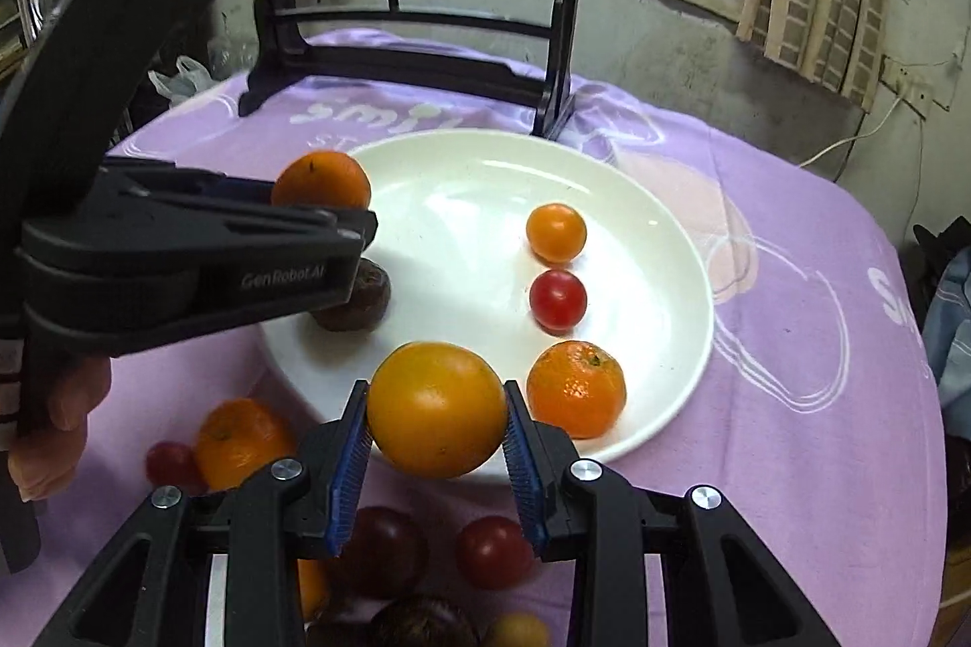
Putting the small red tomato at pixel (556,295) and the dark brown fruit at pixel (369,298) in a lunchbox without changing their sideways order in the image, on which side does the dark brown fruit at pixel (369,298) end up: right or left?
Left
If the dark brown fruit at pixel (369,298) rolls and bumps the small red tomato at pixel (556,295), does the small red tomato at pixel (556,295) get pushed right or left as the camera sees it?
Right
